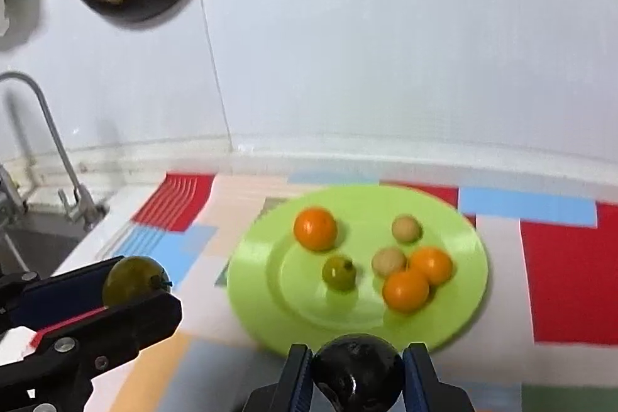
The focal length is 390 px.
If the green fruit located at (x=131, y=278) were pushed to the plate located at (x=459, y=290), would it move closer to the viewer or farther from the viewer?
farther
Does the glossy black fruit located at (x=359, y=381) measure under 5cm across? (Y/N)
Y
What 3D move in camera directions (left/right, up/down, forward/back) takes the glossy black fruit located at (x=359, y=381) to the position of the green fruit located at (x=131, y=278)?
8.3cm to the left, then 2.7cm up, then 1.8cm forward
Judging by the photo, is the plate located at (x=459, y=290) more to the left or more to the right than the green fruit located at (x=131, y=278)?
right
